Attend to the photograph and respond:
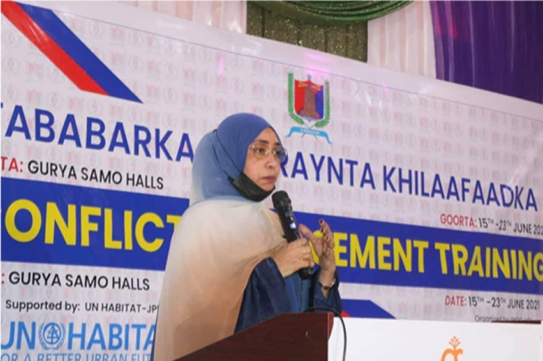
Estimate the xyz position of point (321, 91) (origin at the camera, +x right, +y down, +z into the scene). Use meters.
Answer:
(0.24, -0.42, 6.91)

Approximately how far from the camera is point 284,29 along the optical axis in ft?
23.0

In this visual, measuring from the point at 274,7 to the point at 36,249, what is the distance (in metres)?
1.99

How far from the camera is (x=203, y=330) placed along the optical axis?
19.7 feet

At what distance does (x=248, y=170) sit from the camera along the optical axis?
642 cm

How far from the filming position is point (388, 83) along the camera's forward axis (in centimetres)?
733

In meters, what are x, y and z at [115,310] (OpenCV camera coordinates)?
(-0.61, 0.50, 5.66)

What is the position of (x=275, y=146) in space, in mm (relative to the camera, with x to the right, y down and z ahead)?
(18, -151, 6551)

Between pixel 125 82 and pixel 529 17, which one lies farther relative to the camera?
pixel 529 17

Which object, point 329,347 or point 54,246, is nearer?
point 329,347

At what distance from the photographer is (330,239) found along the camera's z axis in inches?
265

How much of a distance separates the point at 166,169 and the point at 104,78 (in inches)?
18.9

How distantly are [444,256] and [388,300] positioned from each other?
1.89 ft

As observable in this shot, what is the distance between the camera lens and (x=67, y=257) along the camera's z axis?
5.45m

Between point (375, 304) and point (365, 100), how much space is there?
3.27ft

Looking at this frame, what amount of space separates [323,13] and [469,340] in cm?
354

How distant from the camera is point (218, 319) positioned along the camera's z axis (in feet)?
19.9

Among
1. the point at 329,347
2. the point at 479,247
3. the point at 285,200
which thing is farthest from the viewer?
the point at 479,247

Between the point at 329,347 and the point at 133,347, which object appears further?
the point at 133,347

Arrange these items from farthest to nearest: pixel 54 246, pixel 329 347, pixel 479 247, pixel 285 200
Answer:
1. pixel 479 247
2. pixel 285 200
3. pixel 54 246
4. pixel 329 347

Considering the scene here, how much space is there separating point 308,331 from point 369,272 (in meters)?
3.76

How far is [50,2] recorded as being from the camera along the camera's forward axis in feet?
18.4

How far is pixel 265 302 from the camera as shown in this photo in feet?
20.4
